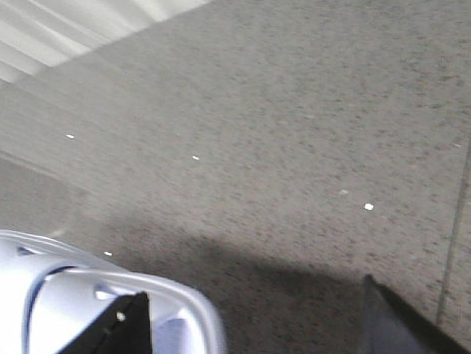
1. Suppose you drive the end effector forward by 9 cm. Would you still come up short of the blue slippers seen at column 35, row 299?
Yes
2. Where does the blue slippers seen at column 35, row 299 sit, left or right, with respect to the gripper? Reply in plain English.
To center on the blue slippers seen at column 35, row 299, the arm must translate left.
